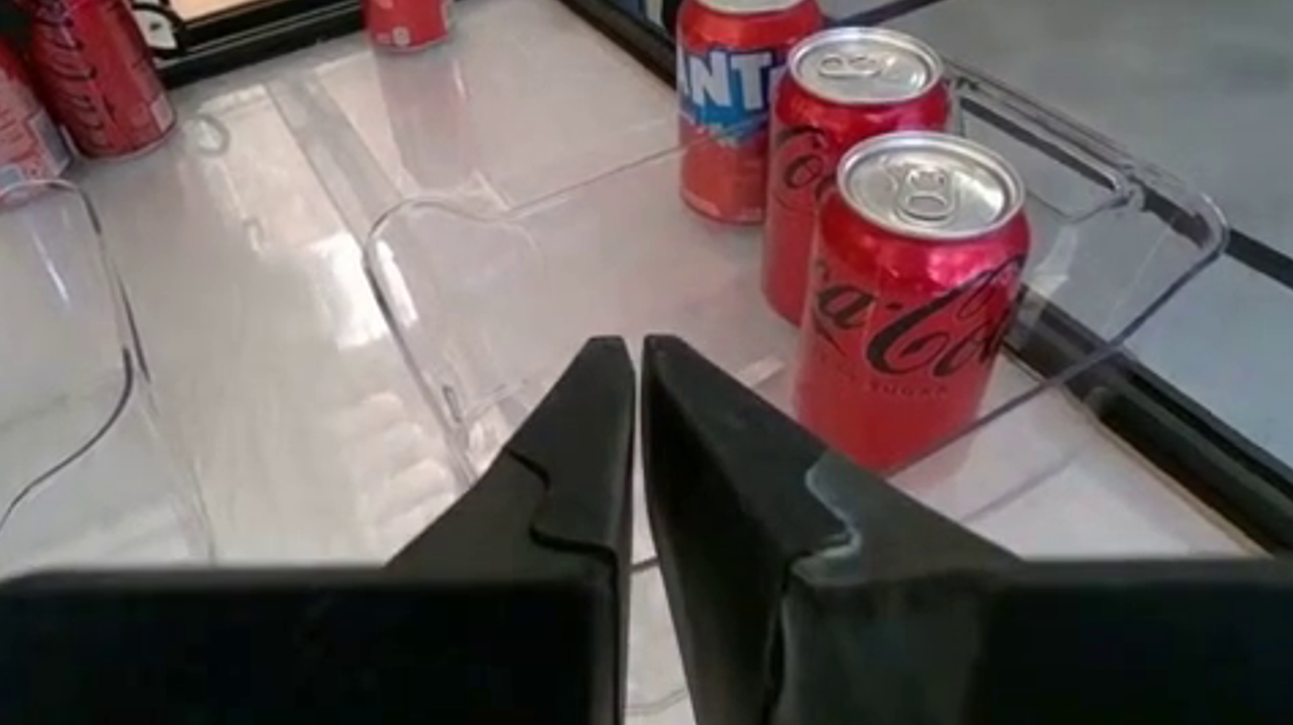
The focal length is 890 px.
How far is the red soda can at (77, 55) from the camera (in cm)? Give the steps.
Physical size ~ 6.5 cm
Edge pixels: (37, 73), (137, 30)
Size in the image = sqrt((137 - 37)**2 + (73 - 30)**2) = 109 px
Distance from the camera = focal length * physical size / size in the image = 890 * 6.5 / 109 = 53.1 cm
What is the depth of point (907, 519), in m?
0.064
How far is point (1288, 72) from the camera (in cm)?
200.1
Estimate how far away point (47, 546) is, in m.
0.363
